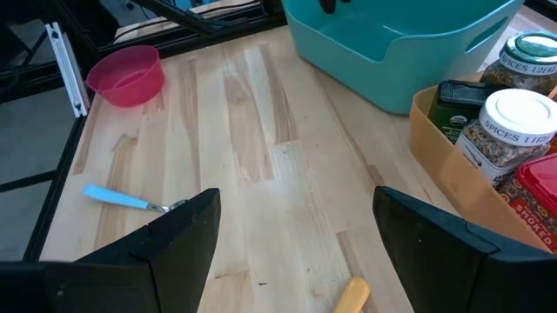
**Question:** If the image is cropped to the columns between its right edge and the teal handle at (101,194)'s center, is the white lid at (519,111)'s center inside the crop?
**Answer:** yes

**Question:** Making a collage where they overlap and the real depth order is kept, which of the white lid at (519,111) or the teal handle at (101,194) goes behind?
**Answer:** the teal handle

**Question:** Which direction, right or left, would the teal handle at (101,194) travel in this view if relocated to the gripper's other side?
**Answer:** right

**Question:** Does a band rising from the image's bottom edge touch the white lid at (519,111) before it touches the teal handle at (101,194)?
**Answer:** no

